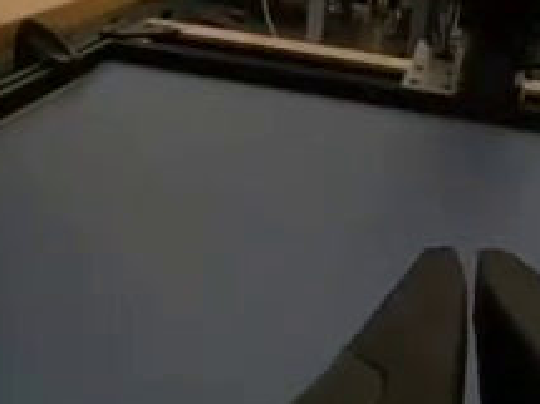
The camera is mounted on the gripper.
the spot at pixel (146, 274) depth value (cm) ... 44
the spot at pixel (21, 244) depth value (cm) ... 46
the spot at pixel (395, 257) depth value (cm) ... 47
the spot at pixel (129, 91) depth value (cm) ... 71
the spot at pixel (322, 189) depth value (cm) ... 56
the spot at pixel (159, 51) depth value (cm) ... 79
